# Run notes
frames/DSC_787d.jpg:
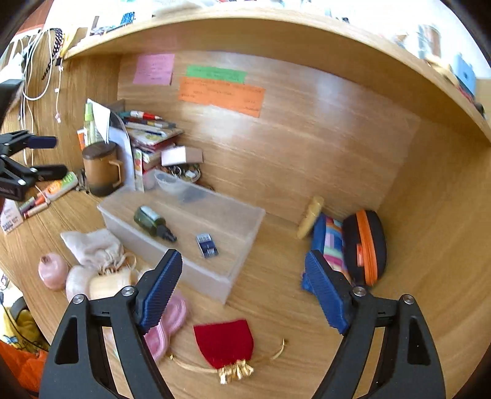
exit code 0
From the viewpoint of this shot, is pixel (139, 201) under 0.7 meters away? Yep
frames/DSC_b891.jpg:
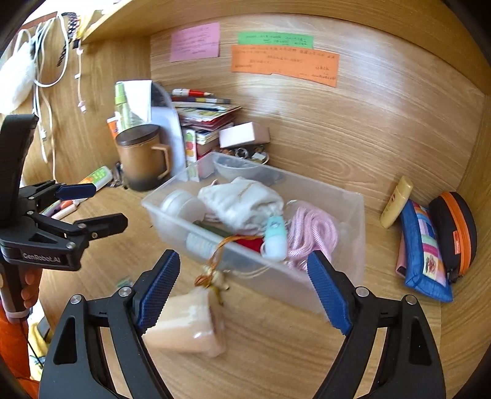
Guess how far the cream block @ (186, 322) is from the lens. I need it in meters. Approx. 0.12 meters
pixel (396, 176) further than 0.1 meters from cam Yep
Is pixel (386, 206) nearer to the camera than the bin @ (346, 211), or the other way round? The bin @ (346, 211)
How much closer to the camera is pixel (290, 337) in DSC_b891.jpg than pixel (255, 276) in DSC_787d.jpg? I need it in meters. 0.15 meters
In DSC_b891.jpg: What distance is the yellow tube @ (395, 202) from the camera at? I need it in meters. Approx. 0.26 meters
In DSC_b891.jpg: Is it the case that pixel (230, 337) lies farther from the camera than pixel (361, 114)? Nope
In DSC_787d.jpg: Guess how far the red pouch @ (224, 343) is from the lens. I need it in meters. Approx. 0.19 meters
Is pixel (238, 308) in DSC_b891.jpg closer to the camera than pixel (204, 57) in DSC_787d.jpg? Yep
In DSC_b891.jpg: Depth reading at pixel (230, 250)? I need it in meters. Approx. 0.17 meters
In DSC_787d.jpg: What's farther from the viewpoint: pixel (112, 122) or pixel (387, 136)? Pixel (112, 122)
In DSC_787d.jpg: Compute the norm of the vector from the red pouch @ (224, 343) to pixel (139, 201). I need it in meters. Approx. 0.35 meters
